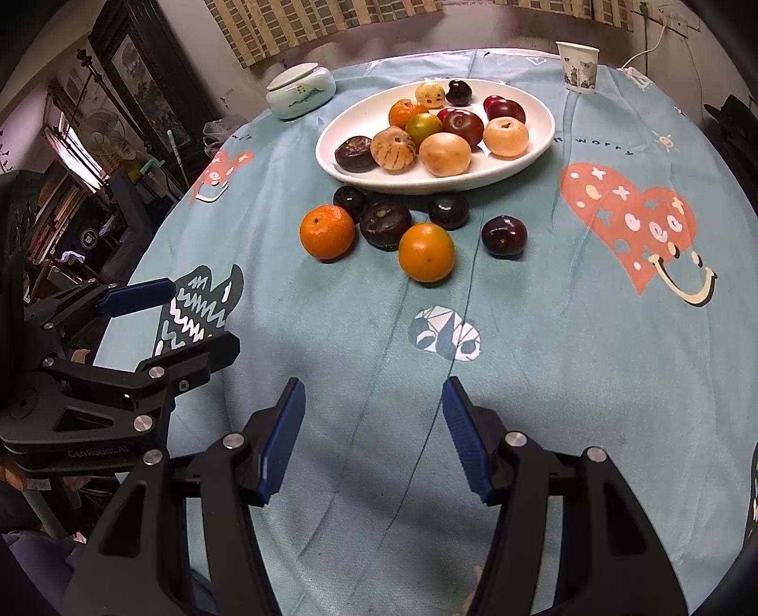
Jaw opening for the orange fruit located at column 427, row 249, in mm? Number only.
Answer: 36
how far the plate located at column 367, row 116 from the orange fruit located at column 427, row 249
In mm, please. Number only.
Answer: 264
